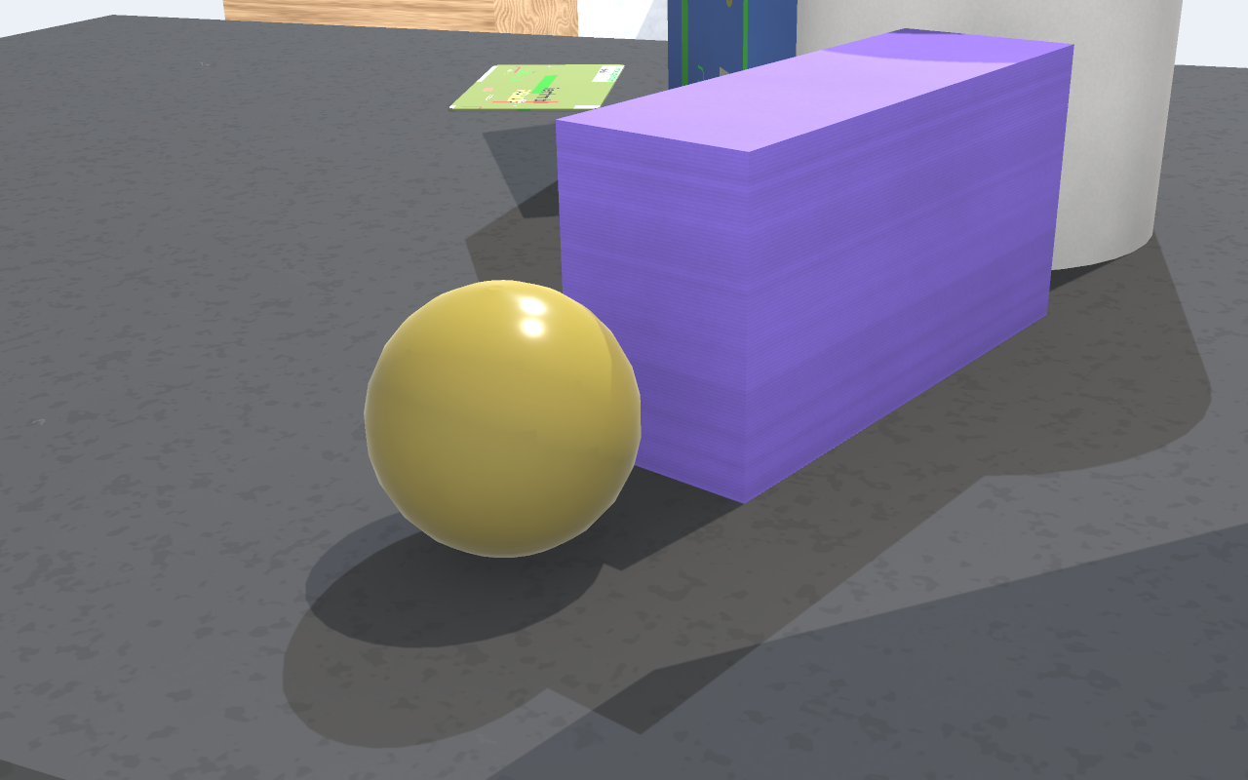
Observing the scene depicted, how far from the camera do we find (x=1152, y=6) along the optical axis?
0.31 meters

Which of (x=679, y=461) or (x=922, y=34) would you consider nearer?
(x=679, y=461)

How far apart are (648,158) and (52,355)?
0.475 ft

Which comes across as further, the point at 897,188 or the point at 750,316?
the point at 897,188

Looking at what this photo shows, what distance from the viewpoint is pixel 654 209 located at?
0.21 meters

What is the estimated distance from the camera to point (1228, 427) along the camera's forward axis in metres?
0.24

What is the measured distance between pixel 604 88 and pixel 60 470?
32.8cm

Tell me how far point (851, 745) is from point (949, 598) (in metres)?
0.04

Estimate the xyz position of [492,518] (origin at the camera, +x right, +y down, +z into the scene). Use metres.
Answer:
(-0.018, 0.017, 0.188)

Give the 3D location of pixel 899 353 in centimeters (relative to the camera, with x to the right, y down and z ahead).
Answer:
(4.9, -0.6, 24.8)

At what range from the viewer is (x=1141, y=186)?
0.33 m

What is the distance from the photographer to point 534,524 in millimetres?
190

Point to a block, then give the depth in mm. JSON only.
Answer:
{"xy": [813, 239], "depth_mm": 217}

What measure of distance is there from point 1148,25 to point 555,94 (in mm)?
254

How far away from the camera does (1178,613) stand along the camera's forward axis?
188 millimetres

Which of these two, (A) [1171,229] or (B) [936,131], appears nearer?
(B) [936,131]

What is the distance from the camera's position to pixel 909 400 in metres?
0.26

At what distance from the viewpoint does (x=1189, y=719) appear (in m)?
0.17

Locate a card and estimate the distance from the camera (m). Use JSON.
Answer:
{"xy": [540, 88], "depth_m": 0.529}
